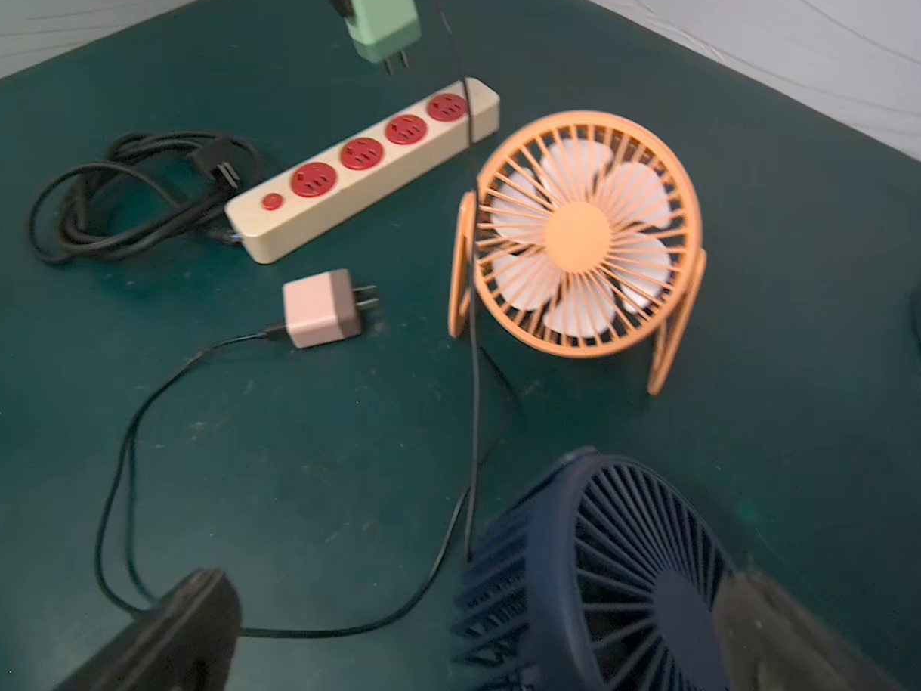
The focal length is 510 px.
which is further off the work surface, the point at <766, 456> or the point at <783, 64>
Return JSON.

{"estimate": "point at <783, 64>"}

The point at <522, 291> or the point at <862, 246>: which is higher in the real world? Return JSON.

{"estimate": "point at <522, 291>"}

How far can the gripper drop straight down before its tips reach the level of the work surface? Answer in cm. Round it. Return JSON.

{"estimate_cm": 20}

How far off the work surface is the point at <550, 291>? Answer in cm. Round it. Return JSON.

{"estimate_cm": 7}

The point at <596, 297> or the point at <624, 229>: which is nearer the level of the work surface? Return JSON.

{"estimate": "point at <596, 297>"}

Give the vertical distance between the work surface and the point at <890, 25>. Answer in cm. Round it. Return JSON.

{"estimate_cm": 9}

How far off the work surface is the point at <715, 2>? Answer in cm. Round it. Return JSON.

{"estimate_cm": 6}

